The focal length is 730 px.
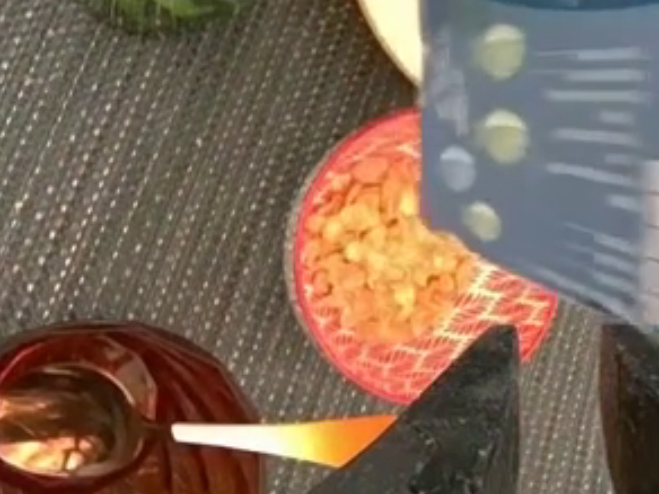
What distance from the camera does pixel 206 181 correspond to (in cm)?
31.0

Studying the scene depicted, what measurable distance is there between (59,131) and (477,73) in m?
0.184

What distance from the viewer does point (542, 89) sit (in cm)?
14.3

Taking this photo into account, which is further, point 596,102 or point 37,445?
point 37,445

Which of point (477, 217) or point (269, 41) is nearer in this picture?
point (477, 217)

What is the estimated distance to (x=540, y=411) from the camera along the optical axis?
0.350 meters

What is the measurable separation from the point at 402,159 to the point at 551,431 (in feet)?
0.543

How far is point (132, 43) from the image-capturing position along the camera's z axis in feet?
0.994

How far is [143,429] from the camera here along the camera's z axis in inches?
10.22

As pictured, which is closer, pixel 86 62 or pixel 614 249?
pixel 614 249

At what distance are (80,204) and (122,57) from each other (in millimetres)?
58

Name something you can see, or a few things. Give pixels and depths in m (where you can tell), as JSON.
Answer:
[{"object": "red-handled spoon", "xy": [285, 434], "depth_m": 0.195}, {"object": "red glass", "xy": [59, 429]}]

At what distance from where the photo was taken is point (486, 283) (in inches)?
11.51

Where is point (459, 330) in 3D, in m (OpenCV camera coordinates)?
(0.052, 0.033, 0.288)

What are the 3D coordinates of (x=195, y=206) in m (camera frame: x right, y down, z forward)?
(-0.051, -0.016, 0.309)

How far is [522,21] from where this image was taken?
146mm

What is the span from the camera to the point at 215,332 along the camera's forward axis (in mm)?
312

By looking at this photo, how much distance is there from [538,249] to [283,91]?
0.188m
